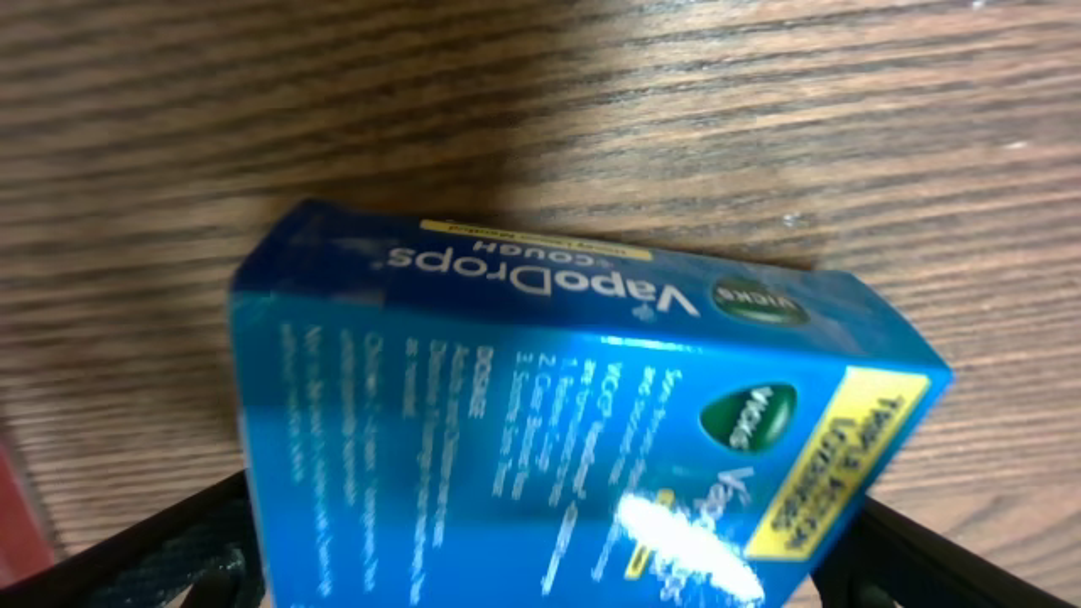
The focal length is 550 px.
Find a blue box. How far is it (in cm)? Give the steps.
Location: (568, 421)
Edges: (244, 404), (931, 402)
Apparent size = √((931 - 244)² + (404 - 402)²) = 687 px
Real size ≈ 7.9 cm
Distance = focal length × real size / apparent size = 550 × 7.9 / 687 = 6.3 cm
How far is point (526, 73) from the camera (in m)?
0.070
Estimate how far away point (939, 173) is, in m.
0.079
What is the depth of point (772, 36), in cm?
6.9
